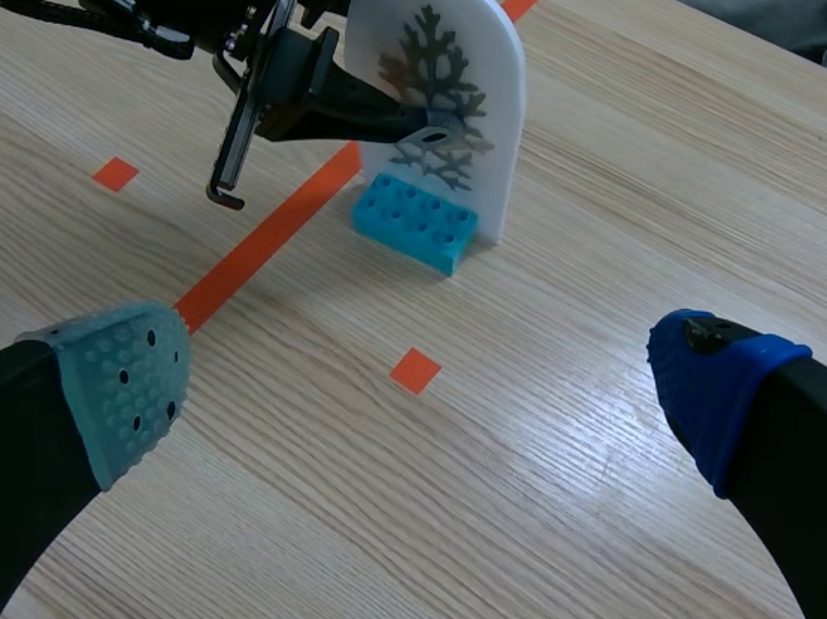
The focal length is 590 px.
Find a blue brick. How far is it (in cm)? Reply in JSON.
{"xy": [423, 227], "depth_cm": 32.5}
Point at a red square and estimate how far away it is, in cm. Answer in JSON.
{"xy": [117, 172], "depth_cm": 34.5}
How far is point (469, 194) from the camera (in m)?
0.321
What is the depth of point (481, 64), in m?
0.251
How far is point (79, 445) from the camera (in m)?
0.085
